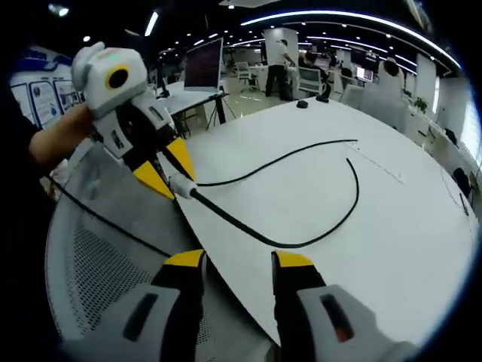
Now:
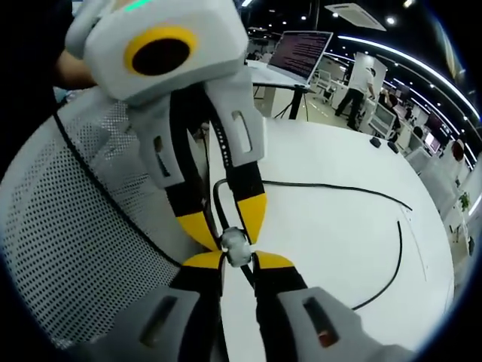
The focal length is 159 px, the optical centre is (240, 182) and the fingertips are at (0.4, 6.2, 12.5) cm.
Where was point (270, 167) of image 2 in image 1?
[218, 171]
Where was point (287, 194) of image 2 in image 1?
[239, 184]
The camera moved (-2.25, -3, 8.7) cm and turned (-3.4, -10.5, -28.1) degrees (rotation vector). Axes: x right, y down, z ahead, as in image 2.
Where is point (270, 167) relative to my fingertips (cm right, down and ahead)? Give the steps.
Same point in image 1: (218, 171)
Lens distortion: small
Corrected for the turn = (218, 171) rotated by (3.4, 10.5, 28.1) degrees = (256, 160)
Disparity in x = 256 - 270 = -14 px
Pixels from centre = 256 - 240 = 16 px
Depth = (focal length * move right - pixels from centre * move ahead) / disparity = (159 * (-2.25) - 16 * 8.7) / (-14) = (-357.75 - 139.2) / (-14) = -496.95 / (-14) = 35.5 cm
Right of the camera = (x - centre x) * depth / focal length = (270 - 240) * 35.5 / 159 = 6.7 cm
Down from the camera = (y - centre y) * depth / focal length = (167 - 182) * 35.5 / 159 = -3.3 cm
From the fingertips = (right, down, depth) - fingertips = (6.7, -3.3, 35.5) - (0.4, 6.2, 12.5) = (6.3, -9.5, 23.0) cm
If I closed now, would that point be between the fingertips? no
